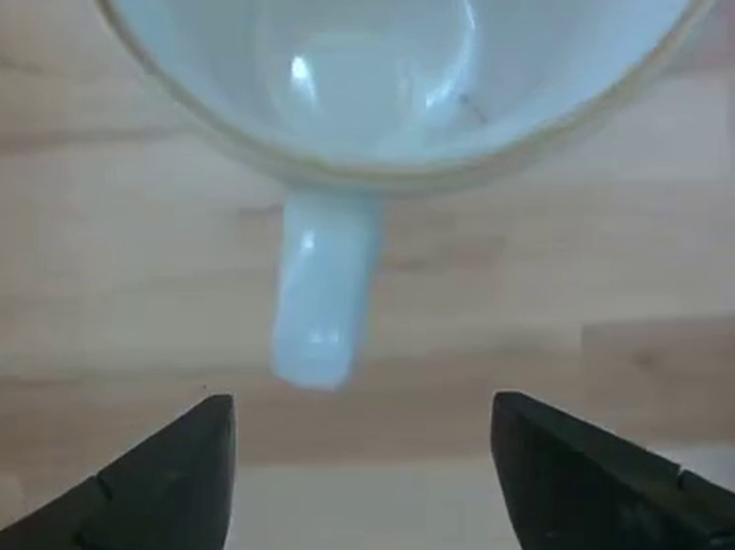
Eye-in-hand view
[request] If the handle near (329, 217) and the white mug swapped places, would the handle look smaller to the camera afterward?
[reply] yes
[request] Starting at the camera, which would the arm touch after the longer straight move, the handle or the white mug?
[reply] the white mug
